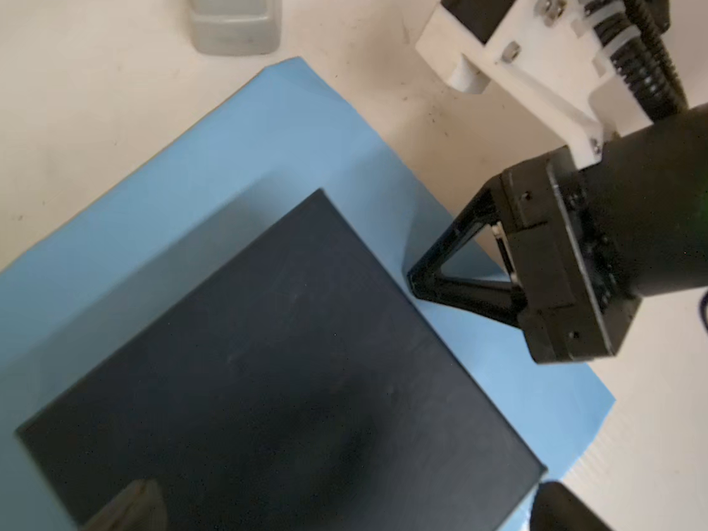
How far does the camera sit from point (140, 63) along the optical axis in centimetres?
25.0

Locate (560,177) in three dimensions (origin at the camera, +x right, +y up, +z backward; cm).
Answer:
(6.8, 2.7, -14.1)

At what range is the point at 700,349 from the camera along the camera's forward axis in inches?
9.89

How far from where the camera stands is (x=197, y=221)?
23.2 centimetres

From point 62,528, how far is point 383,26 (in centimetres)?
31.3

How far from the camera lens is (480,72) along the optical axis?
18.6 cm

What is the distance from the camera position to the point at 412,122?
262 mm

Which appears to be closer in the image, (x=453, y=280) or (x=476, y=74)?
(x=476, y=74)

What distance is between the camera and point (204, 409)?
0.142 metres

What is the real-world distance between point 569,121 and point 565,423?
152mm

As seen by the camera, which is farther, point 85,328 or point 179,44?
point 179,44

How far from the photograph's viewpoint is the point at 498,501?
0.487 ft

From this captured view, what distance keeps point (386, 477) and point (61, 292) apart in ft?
0.608

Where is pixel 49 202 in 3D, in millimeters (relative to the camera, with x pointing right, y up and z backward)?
(-164, 32, -226)

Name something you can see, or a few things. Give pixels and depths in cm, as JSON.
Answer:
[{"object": "tape dispenser", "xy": [232, 18], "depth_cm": 23.8}, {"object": "gift box", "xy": [281, 412], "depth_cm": 14.5}]

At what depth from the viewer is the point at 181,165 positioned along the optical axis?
239mm

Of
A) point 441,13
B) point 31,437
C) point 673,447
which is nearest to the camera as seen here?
point 31,437

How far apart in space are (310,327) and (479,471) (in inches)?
2.99
